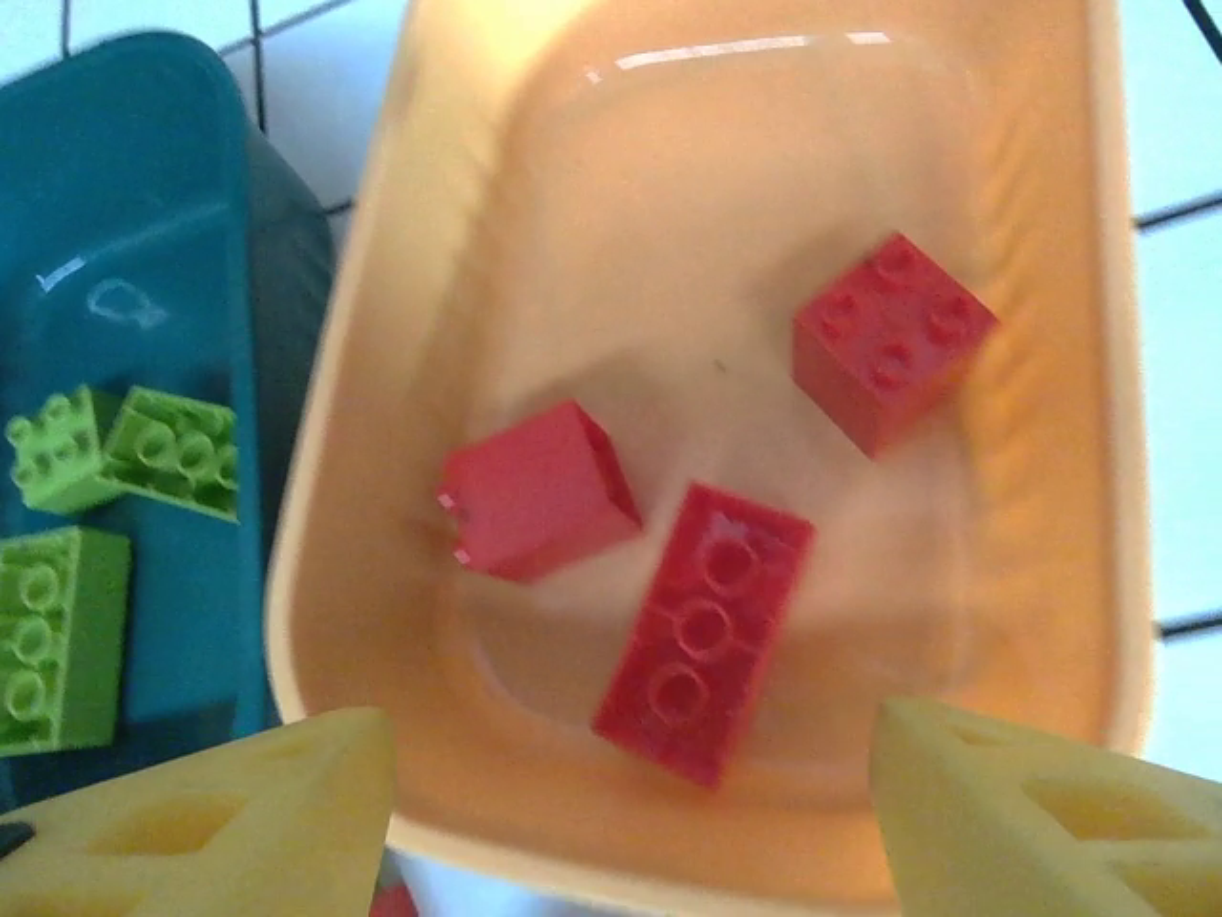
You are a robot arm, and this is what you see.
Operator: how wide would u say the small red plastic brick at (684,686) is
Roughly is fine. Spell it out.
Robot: thirty millimetres
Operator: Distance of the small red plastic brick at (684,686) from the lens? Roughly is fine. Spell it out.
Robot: one hundred seventy-three millimetres
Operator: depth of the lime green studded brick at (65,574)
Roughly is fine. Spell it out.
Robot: two hundred thirty-two millimetres
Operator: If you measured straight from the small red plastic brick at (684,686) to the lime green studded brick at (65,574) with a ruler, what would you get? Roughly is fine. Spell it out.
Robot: one hundred ninety-six millimetres
